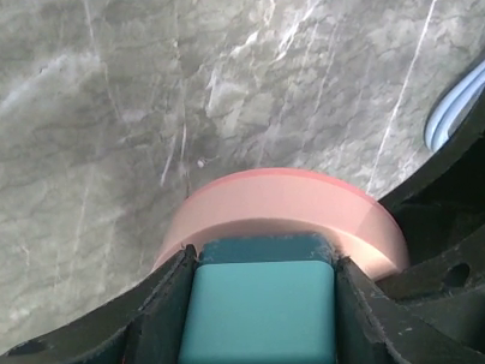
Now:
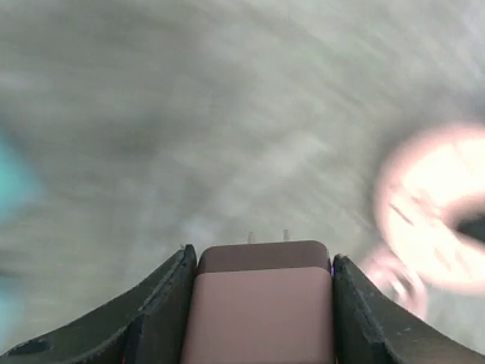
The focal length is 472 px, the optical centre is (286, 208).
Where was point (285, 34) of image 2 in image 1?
out of view
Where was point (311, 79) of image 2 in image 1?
out of view
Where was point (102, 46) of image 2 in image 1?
out of view
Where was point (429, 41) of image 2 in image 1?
out of view
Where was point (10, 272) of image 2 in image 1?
out of view
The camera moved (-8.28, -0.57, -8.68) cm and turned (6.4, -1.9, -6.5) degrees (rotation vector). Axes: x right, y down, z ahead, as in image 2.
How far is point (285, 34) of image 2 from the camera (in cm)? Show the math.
Match in image 1: out of view, so can't triangulate
Estimated depth ≈ 24.3 cm
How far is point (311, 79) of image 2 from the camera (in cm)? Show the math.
Match in image 1: out of view, so can't triangulate
Estimated depth ≈ 26.2 cm
